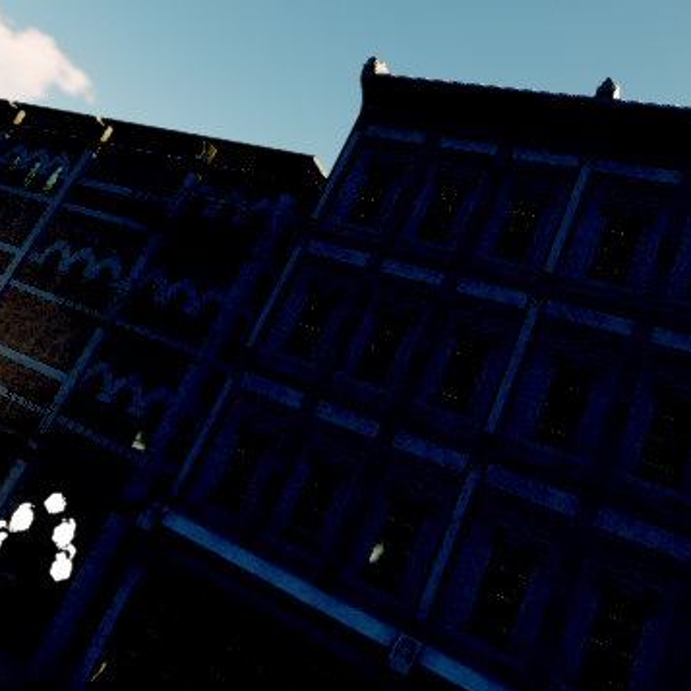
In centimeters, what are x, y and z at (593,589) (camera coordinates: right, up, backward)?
(355, -345, -876)

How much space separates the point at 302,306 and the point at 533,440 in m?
5.15

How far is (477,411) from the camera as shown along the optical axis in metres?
10.3

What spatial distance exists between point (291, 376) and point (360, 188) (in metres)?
4.30

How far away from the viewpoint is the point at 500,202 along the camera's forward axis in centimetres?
1163

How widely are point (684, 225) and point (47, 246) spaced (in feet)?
50.9

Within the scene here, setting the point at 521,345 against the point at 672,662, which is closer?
the point at 672,662

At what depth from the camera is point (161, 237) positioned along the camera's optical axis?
15.7 metres

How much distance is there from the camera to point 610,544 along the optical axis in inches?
345

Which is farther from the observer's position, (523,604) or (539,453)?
(539,453)

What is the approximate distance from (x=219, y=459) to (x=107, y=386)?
434 centimetres

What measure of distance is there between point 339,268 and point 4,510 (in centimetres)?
910

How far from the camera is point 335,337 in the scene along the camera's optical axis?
11.6 m

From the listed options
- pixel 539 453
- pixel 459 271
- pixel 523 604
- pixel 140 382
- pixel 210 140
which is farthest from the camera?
pixel 210 140

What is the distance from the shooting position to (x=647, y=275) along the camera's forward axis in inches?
397

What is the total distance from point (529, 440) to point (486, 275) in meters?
3.04

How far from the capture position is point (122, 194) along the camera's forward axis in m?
17.0

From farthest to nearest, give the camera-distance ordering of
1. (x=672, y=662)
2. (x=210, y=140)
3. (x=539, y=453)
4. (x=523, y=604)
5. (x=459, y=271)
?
(x=210, y=140) > (x=459, y=271) > (x=539, y=453) > (x=523, y=604) > (x=672, y=662)

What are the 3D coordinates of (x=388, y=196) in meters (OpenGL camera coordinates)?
(0.92, 3.11, -12.62)

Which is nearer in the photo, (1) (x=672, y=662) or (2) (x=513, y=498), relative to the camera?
(1) (x=672, y=662)

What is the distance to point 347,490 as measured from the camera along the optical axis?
10.7 meters

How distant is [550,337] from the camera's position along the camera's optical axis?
10.3 meters

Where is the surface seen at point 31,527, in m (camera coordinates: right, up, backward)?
(-6.72, -3.89, -14.31)
